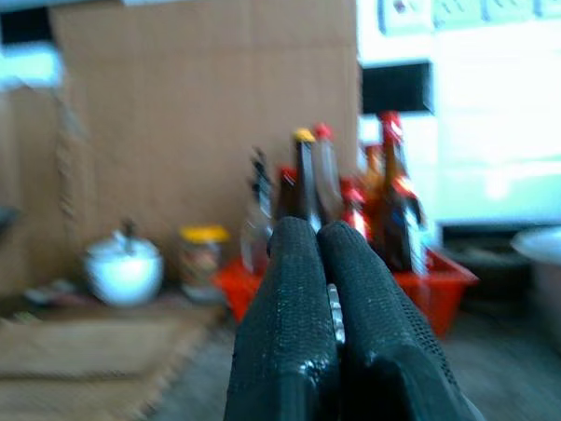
> Please report the distance between the lens and the spot at pixel (128, 225). Round it.
about 22 inches
> I want to know how far the red basket at (430, 279) is from the white wall at (486, 122). Round it.
about 15 inches
> distance from camera to the spot at pixel (409, 280)? Round it.
about 17 inches
> Which is nearer in depth, the red basket at (430, 279) or the white wall at (486, 122)?
the red basket
> the depth at the spot at pixel (232, 34)? Round it.
about 26 inches
> Camera distance of the spot at pixel (290, 4)? Round it.
about 25 inches
